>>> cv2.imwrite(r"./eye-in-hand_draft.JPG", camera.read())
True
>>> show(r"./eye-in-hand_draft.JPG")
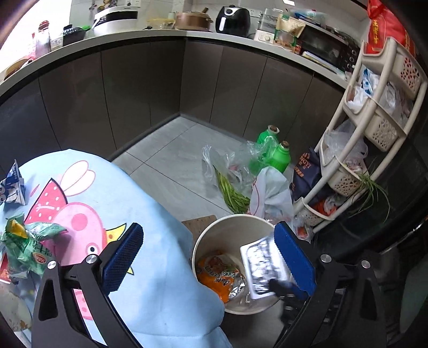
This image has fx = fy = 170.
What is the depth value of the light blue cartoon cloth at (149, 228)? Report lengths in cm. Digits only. 18.0
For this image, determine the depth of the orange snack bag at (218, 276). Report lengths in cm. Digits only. 39.9
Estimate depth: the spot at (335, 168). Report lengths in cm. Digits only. 51.2
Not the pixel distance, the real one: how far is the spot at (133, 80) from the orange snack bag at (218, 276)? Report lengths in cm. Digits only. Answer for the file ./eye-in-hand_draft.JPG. 104.5
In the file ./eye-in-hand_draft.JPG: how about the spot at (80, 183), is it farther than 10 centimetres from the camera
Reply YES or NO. YES
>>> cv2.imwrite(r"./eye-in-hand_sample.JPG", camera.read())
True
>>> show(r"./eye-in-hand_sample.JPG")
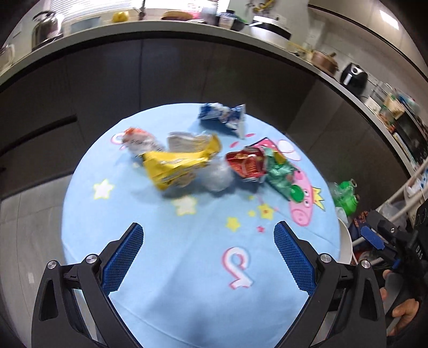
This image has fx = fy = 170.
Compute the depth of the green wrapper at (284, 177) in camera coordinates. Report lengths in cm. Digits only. 28.0
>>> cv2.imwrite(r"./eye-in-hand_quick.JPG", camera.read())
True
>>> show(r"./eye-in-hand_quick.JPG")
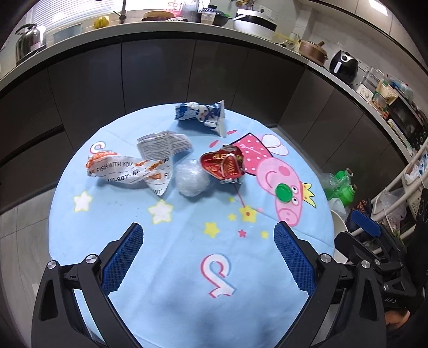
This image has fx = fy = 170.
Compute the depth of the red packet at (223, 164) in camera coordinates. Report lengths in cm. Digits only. 27.0
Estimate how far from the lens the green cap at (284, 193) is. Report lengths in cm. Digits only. 29.0
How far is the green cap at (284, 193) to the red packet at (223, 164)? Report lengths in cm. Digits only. 13.1
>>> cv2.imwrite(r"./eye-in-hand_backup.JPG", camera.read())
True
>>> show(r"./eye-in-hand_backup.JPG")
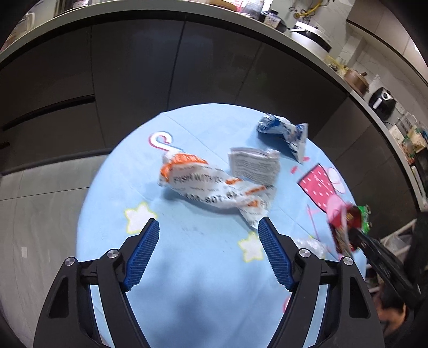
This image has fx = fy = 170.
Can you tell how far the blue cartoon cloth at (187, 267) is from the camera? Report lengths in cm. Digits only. 15.3
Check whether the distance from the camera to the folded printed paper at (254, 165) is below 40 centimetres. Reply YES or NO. YES
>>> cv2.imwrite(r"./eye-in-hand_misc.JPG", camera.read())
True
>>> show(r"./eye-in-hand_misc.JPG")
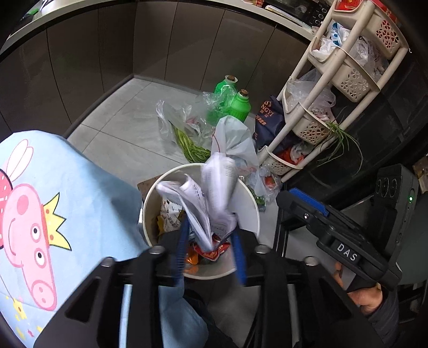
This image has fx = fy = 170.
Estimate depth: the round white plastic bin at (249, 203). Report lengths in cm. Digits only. 29.6
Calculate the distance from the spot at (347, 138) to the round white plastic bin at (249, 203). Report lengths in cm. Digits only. 52.1
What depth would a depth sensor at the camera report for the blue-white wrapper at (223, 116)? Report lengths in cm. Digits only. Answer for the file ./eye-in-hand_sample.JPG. 33.5
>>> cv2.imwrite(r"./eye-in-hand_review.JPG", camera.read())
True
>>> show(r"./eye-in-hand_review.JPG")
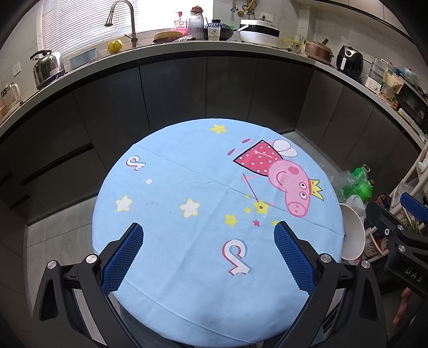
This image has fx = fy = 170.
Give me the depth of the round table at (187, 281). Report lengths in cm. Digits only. 21.3
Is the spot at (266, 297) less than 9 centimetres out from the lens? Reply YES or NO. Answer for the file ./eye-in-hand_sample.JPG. NO
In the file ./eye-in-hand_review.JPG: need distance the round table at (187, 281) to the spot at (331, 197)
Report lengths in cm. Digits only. 35.7
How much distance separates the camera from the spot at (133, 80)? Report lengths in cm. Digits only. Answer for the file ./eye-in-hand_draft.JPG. 77.3
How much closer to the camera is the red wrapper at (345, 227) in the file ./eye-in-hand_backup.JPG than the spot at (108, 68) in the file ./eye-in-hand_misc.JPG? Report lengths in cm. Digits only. 55.8
